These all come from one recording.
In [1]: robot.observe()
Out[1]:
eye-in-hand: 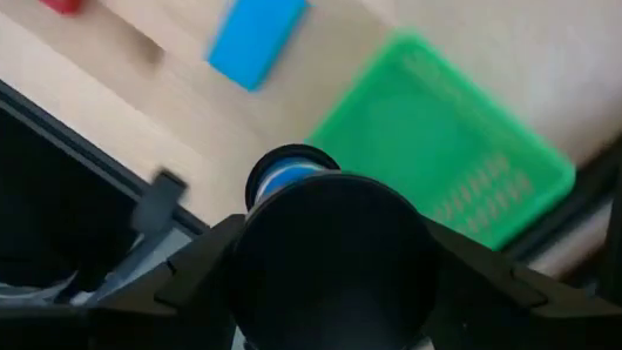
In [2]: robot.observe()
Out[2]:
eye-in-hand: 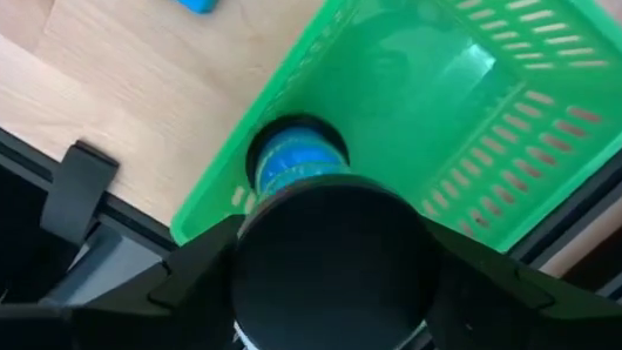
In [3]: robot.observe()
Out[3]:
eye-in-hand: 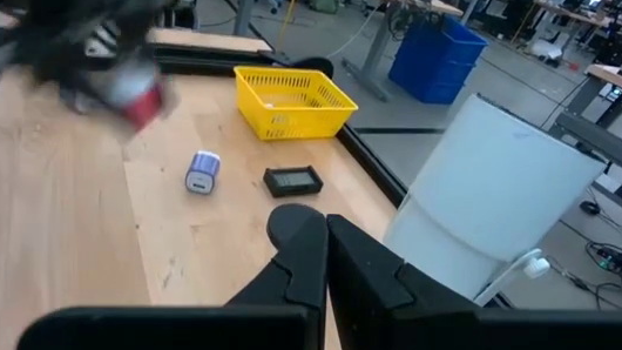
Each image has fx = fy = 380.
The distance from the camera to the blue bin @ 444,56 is 281.9 centimetres.
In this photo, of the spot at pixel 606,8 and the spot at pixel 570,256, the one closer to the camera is the spot at pixel 570,256.
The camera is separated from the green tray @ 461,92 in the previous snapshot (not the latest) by 19.1 centimetres.
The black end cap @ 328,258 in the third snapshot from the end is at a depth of 8.5 centimetres.
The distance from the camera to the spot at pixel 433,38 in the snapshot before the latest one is 18.1 centimetres.
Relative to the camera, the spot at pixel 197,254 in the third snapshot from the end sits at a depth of 7.7 centimetres.
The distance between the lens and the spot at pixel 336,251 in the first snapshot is 8.5 centimetres.
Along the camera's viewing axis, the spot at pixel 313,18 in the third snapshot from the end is 22.6 centimetres out.
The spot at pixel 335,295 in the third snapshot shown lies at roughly 9.1 centimetres from the camera.
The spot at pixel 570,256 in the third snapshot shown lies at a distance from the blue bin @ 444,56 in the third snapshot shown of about 154.1 centimetres.
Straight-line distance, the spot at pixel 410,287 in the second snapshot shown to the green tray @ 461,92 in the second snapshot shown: 13.2 centimetres.
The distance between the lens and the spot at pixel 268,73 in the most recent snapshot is 56.3 centimetres.
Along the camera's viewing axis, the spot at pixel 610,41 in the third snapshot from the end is 21.8 centimetres out.
